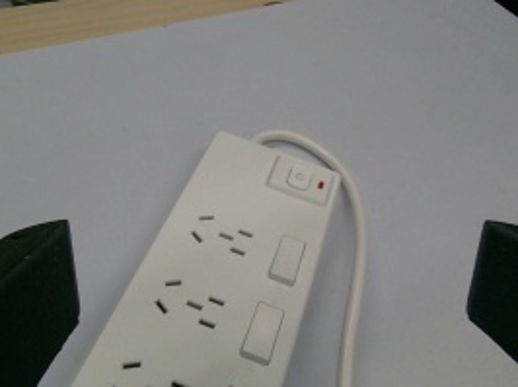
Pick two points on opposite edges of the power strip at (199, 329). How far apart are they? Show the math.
Real size ~ 8.5 cm
Edges: (127, 289), (284, 376)
Apparent size = sqrt((284 - 127)**2 + (376 - 289)**2) = 179 px
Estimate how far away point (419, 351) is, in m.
0.235
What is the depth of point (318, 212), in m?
0.248
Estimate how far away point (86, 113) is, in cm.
30.0
